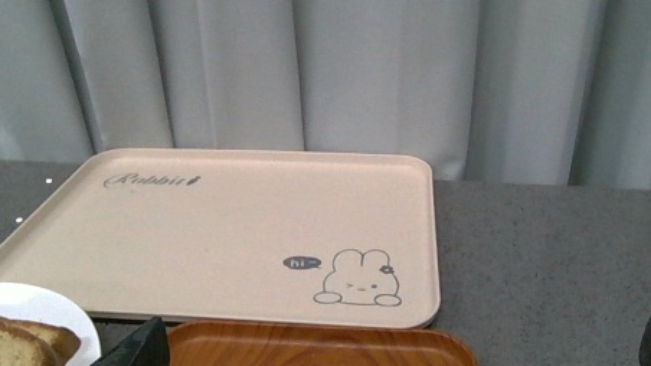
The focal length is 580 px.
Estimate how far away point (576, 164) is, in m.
0.647
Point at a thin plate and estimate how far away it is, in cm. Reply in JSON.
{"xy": [177, 235], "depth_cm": 53.0}
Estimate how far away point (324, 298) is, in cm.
45.5
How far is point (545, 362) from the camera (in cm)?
39.8
